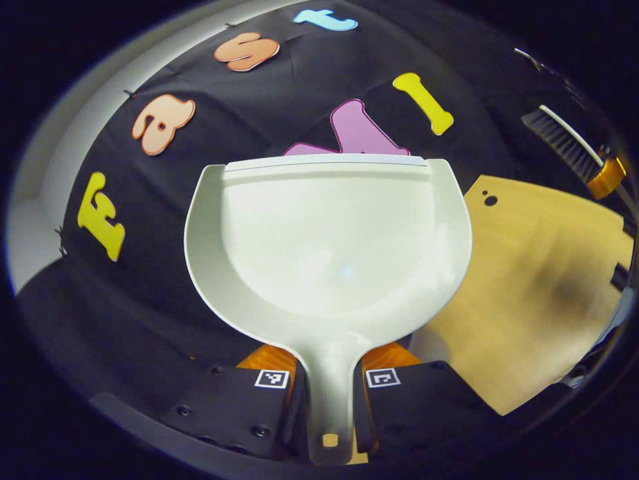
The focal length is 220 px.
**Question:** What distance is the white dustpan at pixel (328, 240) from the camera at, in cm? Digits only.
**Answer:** 13.8

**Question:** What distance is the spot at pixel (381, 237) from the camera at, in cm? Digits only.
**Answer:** 13.7

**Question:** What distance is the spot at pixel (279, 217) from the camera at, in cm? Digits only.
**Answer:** 14.1

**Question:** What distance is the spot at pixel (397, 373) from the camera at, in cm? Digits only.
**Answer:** 6.6

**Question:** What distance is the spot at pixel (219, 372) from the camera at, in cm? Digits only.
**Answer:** 6.5

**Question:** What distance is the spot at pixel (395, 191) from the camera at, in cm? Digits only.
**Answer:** 14.1

